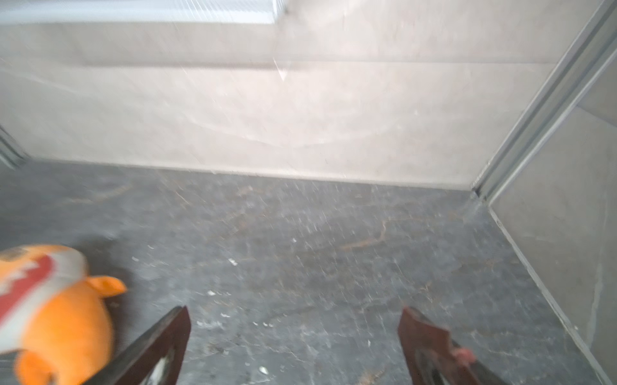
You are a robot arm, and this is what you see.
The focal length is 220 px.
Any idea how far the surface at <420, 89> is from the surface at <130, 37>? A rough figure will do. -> around 52 centimeters
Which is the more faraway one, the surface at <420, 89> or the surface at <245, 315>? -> the surface at <420, 89>
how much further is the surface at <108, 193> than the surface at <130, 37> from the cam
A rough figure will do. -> around 9 centimeters
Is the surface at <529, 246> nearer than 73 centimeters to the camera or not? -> yes
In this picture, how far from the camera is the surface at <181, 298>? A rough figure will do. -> around 31 centimeters
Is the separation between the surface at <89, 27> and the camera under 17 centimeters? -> no
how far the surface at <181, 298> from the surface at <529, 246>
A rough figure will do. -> around 57 centimeters
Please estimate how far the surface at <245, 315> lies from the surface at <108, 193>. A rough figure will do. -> around 41 centimeters
